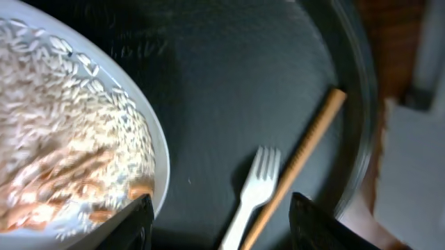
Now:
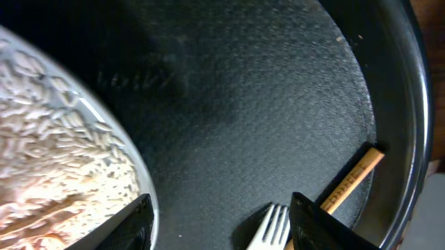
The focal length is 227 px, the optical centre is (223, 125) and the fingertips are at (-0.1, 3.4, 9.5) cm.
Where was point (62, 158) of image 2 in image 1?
[91, 117]
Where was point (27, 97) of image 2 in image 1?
[62, 71]
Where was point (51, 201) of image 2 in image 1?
[86, 152]
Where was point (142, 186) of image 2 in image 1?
[153, 137]
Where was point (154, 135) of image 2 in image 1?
[158, 94]
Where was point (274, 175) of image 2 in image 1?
[260, 121]
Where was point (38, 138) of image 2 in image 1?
[73, 102]
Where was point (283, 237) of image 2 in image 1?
[274, 173]
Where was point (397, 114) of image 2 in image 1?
[347, 56]
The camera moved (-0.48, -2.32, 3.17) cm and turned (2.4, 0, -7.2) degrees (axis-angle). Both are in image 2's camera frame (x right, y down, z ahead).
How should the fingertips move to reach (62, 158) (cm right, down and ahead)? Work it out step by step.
Same point in image 1: (91, 117)
Lens distortion: small
With the camera's turn undone = (91, 117) rotated by (-2.4, 0, 7.2) degrees = (93, 110)
Shift in y = 110 - 158 = -48 px
Pixels from centre = 110 - 125 = -15 px
Depth = (focal length × move down - pixels from centre × move ahead) / shift = (227 × (-2.32) - (-15) × 3.17) / (-48) = (-526.64 - (-47.55)) / (-48) = -479.09 / (-48) = 10.0 cm
Right of the camera = (x - centre x) × depth / focal length = (62 - 223) × 10.0 / 227 = -7.1 cm
Down from the camera = (y - centre y) × depth / focal length = (158 - 125) × 10.0 / 227 = 1.5 cm
From the fingertips = (right, down, depth) - fingertips = (-7.1, 1.5, 10.0) - (-0.1, 3.4, 9.5) = (-7.0, -1.9, 0.5) cm
Between the fingers? no
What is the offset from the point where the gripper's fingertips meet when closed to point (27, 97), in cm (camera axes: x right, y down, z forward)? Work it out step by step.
Same point in image 1: (62, 71)
Lens distortion: small
With the camera's turn undone = (62, 71) rotated by (-2.4, 0, 7.2) degrees = (71, 61)
Shift in x = 71 - 27 = 44 px
Pixels from centre = 71 - 223 = -152 px
Depth = (focal length × move right - pixels from centre × move ahead) / shift = (227 × (-0.48) - (-152) × 3.17) / 44 = (-108.96 - (-481.84)) / 44 = 372.88 / 44 = 8.5 cm
Right of the camera = (x - centre x) × depth / focal length = (27 - 223) × 8.5 / 227 = -7.3 cm
Down from the camera = (y - centre y) × depth / focal length = (97 - 125) × 8.5 / 227 = -1.0 cm
From the fingertips = (right, down, depth) - fingertips = (-7.3, -1.0, 8.5) - (-0.1, 3.4, 9.5) = (-7.2, -4.4, -1.0) cm
Between the fingers? no
